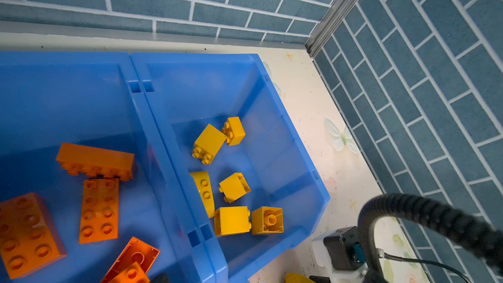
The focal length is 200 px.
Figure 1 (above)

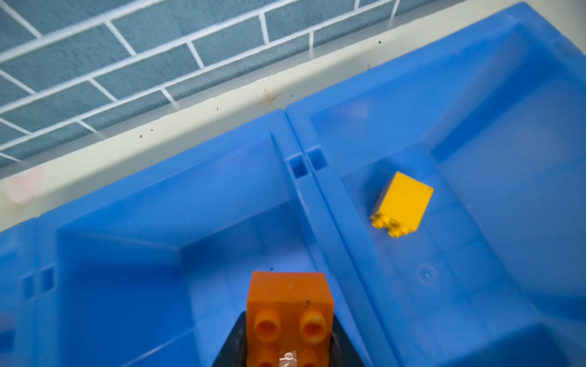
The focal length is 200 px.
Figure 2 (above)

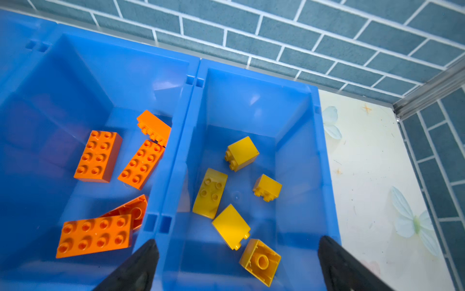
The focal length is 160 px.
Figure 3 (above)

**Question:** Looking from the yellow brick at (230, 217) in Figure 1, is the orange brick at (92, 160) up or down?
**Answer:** up

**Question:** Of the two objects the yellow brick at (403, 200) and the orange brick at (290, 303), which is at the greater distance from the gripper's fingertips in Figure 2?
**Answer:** yellow brick

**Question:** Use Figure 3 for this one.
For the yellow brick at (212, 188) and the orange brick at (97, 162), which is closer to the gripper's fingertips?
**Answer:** yellow brick

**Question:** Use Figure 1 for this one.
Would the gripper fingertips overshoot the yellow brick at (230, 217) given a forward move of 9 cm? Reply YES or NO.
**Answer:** NO

